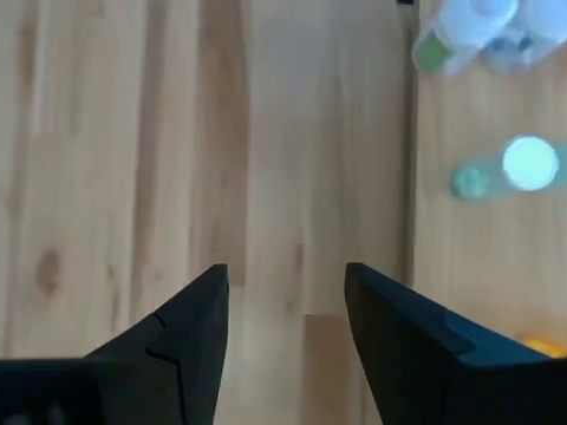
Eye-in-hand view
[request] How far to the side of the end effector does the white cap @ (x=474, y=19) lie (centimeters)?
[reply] Right 10.3 cm.
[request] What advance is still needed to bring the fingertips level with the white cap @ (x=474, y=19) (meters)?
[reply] 0.126 m.
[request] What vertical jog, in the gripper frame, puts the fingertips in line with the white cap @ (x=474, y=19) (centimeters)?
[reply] Up 8.1 cm.
